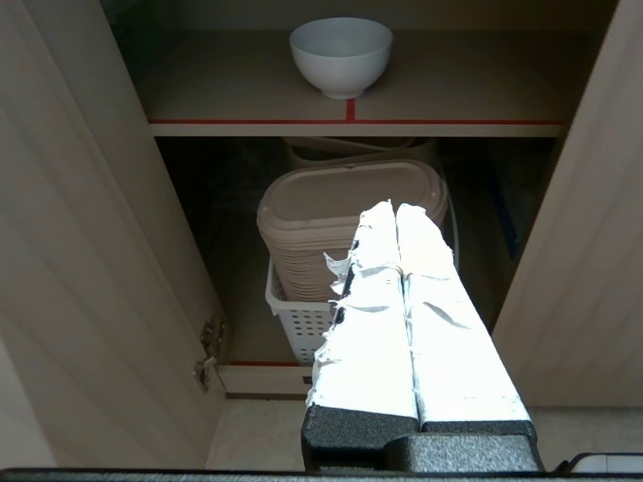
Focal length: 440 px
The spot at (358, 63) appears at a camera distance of 46 centimetres.
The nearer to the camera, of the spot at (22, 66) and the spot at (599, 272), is the spot at (22, 66).
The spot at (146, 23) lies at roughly 65 centimetres from the camera.
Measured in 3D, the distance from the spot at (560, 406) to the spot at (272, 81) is 66 centimetres.
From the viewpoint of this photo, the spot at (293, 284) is 59 centimetres away.
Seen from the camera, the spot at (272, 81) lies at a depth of 55 centimetres.
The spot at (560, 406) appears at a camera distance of 67 centimetres.
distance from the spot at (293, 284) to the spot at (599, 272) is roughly 37 centimetres
